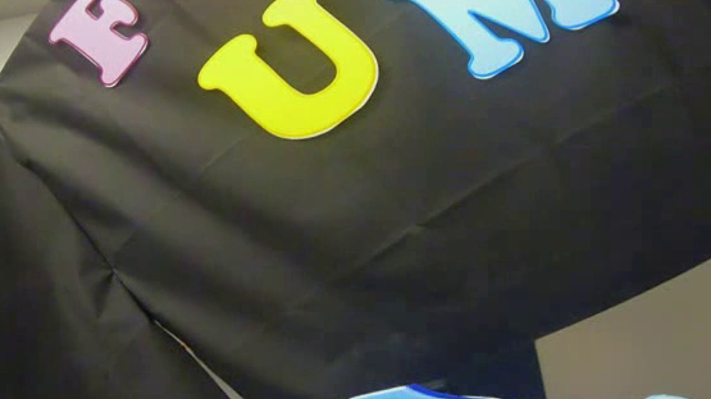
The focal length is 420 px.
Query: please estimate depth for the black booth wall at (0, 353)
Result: 54.1 cm
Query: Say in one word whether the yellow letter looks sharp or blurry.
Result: Sharp
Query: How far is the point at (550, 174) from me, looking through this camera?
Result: 72.7 cm
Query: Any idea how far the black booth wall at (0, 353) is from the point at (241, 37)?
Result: 86.6 cm
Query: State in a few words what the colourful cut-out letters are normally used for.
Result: Spelling out words on a display
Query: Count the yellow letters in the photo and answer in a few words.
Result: One yellow letter
